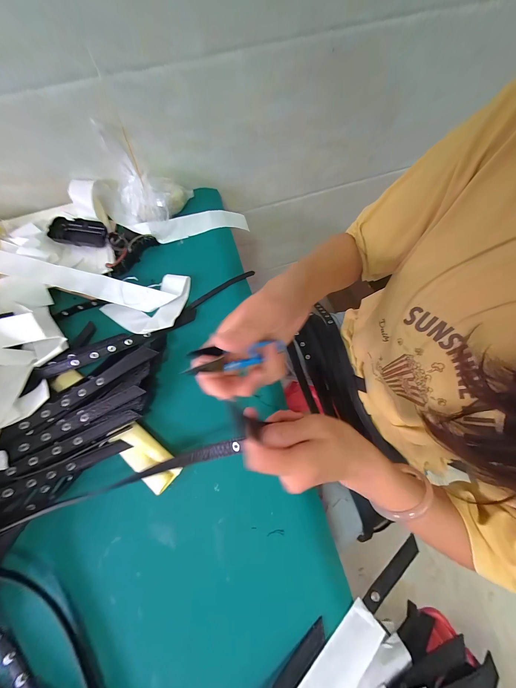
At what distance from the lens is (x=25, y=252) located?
0.452 metres

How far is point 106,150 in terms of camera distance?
1.434ft

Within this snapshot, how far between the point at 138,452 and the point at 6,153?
0.568 m

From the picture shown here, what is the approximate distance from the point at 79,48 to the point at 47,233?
0.296m

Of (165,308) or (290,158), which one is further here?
(290,158)

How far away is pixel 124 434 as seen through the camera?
0.362 m

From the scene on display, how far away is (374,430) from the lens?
451 millimetres

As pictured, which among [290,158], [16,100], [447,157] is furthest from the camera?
[290,158]

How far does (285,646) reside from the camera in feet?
0.964

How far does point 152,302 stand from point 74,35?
38.3 centimetres

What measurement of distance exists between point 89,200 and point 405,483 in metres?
0.689

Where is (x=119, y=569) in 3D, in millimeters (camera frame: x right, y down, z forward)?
(-193, 314, 325)

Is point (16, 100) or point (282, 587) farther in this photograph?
point (16, 100)

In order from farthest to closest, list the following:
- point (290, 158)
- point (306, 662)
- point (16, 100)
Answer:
point (290, 158), point (16, 100), point (306, 662)

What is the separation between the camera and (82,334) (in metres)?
0.437

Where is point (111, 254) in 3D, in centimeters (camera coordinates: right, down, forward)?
(-29.3, -17.9, 46.9)

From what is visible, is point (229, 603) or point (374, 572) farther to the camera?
point (374, 572)

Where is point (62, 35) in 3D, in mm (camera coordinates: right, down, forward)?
(-285, -449, 340)

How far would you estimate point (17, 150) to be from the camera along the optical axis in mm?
412

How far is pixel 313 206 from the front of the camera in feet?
2.406

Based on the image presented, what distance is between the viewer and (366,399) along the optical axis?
0.445 m

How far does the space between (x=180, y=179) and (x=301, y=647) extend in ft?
2.885

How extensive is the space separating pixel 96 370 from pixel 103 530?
23.8 centimetres
